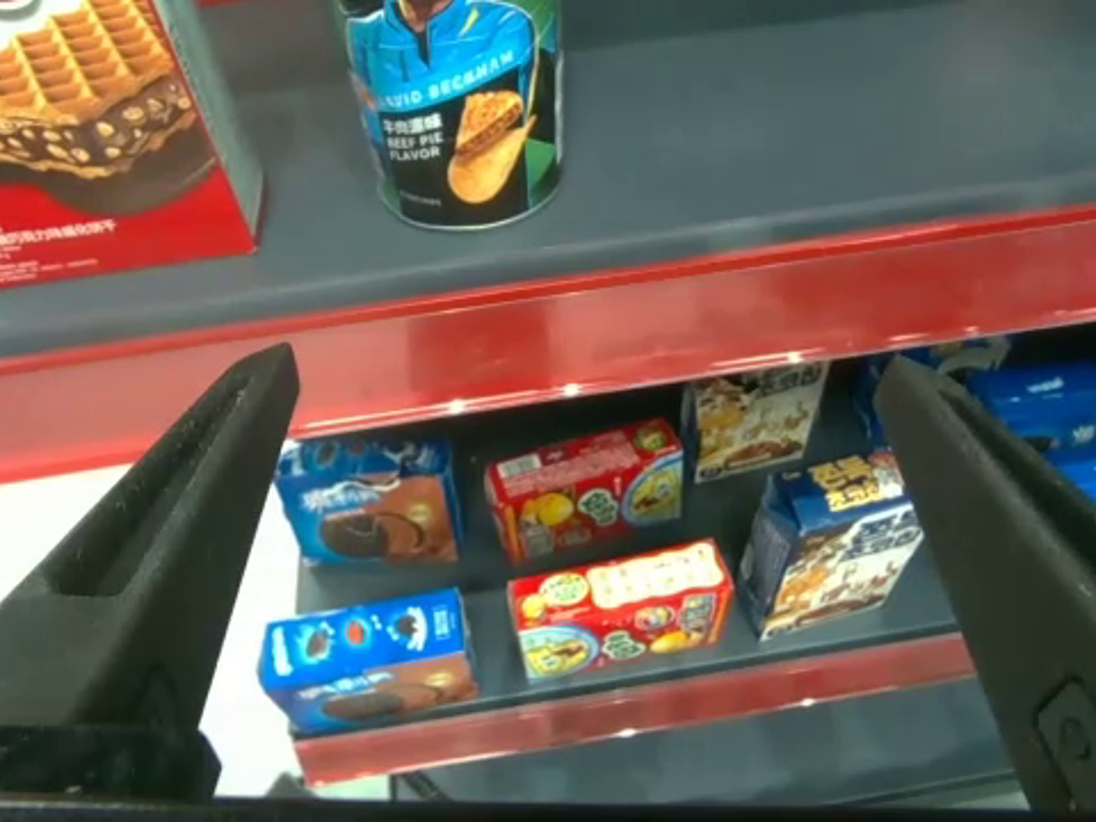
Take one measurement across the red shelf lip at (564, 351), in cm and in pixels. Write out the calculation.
Actual size ≈ 3.8 cm
Endpoints: (554, 282), (571, 393)
Size in the image = √((571 - 554)² + (393 - 282)²) = 112 px
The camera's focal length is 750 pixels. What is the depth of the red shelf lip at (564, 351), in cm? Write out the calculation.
Distance from the camera = focal length × actual size / size in the image = 750 × 3.8 / 112 = 25.4 cm
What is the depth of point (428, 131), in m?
0.220
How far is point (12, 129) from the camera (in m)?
0.205
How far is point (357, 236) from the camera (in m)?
0.250
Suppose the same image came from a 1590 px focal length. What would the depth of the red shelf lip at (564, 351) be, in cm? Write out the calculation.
Distance from the camera = focal length × actual size / size in the image = 1590 × 3.8 / 112 = 53.9 cm
